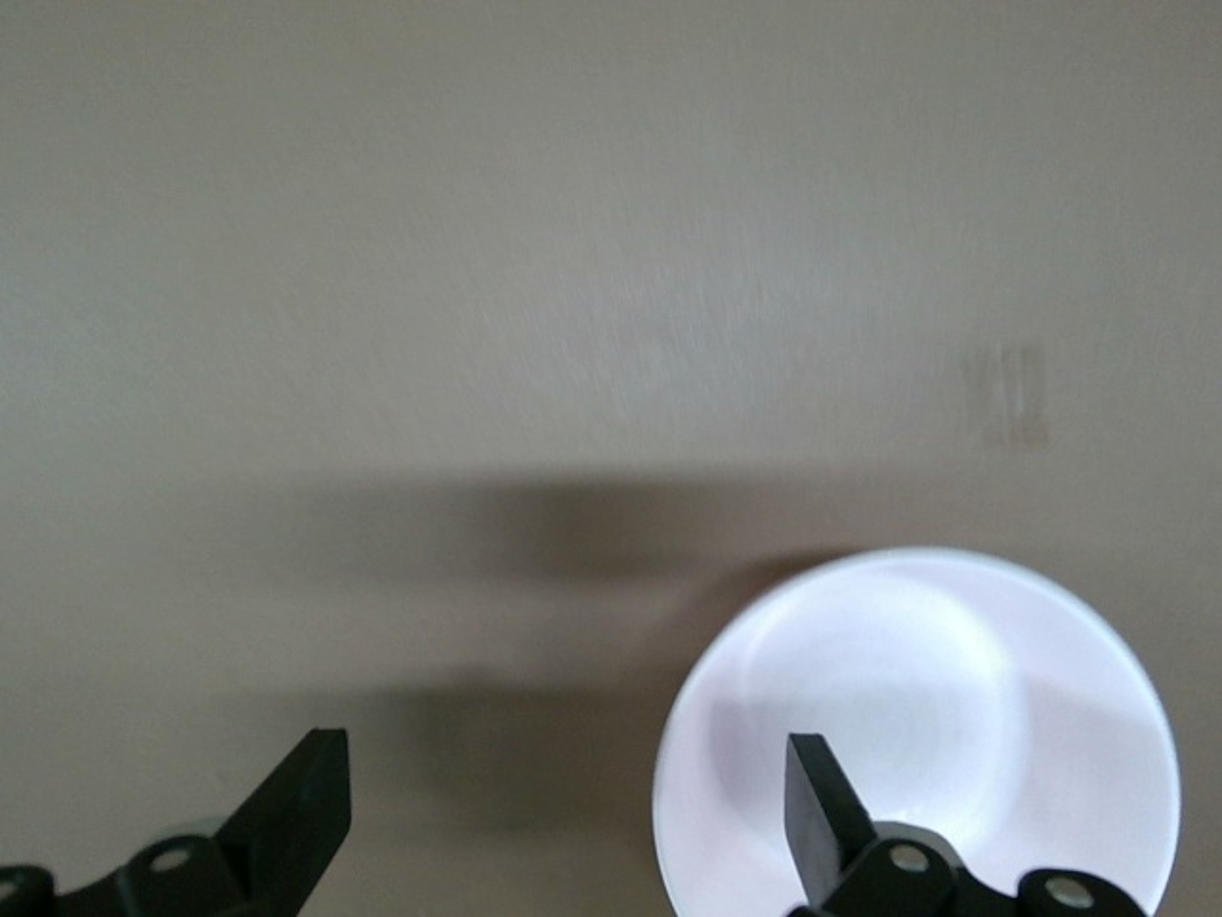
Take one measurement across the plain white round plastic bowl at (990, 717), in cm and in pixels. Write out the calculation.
Physical span ≈ 12.1 cm
Opposite edges: (662, 734), (1168, 729)
Apparent span = √((1168 - 662)² + (734 - 729)²) = 506 px
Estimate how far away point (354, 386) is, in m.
0.21
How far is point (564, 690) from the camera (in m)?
0.21
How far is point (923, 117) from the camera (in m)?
0.20
